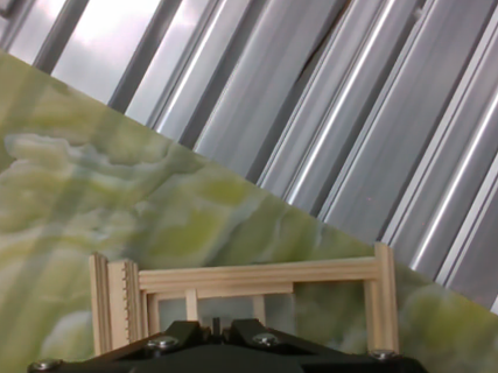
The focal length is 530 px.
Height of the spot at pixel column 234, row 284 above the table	0.017 m.
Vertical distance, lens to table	0.272 m.
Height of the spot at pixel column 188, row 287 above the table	0.016 m.
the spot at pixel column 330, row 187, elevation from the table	0.000 m.
